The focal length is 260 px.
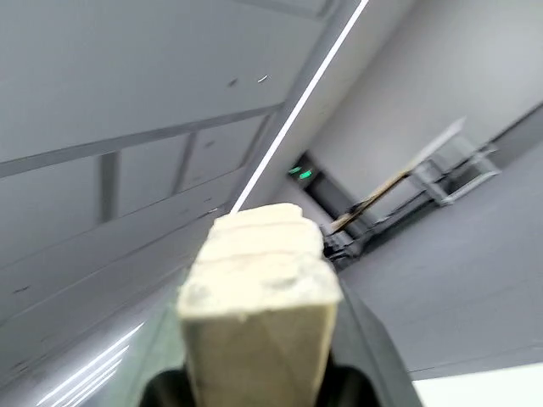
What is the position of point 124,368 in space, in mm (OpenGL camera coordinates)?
(-32, -32, -56)

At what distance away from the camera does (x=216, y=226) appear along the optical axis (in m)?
0.08

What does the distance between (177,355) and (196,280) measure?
1.7 cm

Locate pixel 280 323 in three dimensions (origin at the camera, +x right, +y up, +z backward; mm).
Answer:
(2, -20, -52)

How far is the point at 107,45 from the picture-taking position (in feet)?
3.58

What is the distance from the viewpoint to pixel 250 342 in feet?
0.17

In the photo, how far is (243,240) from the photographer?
7.4 cm

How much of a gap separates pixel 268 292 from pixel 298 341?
0.01 metres

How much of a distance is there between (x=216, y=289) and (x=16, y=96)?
143.9 cm

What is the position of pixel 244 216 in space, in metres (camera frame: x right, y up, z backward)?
(-0.008, 0.002, -0.090)

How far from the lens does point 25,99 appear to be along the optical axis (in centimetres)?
101.4

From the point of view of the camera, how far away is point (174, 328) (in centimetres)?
6.3

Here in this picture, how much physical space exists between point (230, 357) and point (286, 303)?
1.7cm

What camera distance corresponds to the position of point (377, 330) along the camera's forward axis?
6.3 cm

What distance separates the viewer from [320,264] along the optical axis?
0.06 m

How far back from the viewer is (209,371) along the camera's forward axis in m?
0.05
